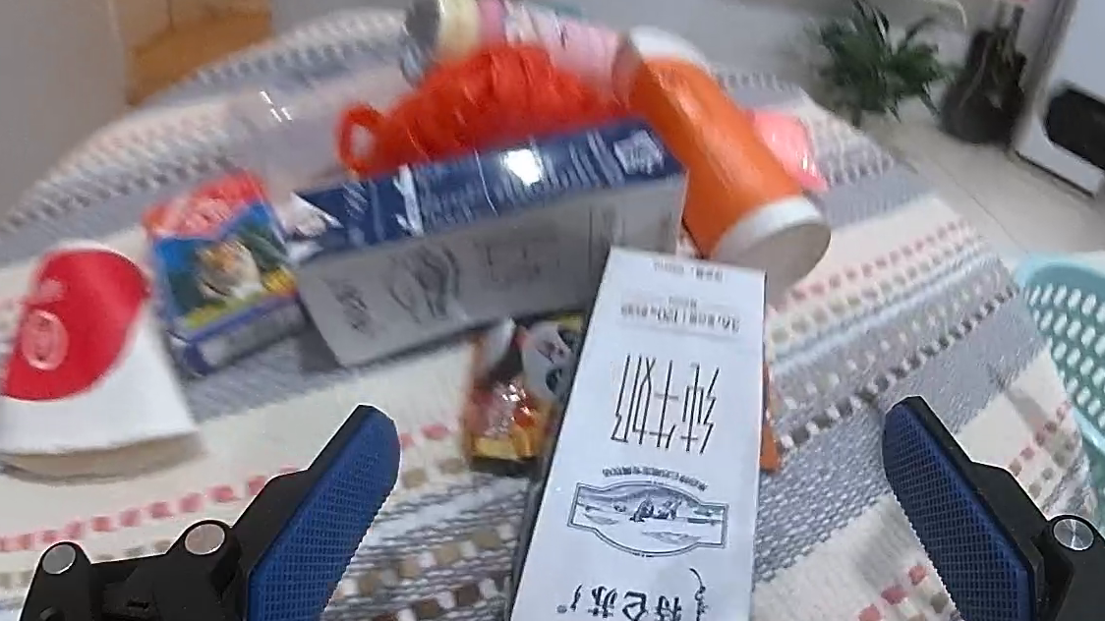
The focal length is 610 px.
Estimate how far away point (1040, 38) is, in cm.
227.8
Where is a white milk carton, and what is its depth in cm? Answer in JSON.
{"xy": [633, 573], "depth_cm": 12.5}
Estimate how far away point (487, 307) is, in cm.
23.0
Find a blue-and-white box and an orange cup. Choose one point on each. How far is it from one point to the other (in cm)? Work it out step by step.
Blue-and-white box: at (421, 254), depth ≈ 20.3 cm
Orange cup: at (748, 214), depth ≈ 24.2 cm
Difference across the image ≈ 12.1 cm
Depth difference = 24.2 - 20.3 = 3.9 cm
Distance = √(difference across the image² + depth difference²) = √(12.1² + 3.9²) = 12.7 cm
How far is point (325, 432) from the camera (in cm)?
19.5
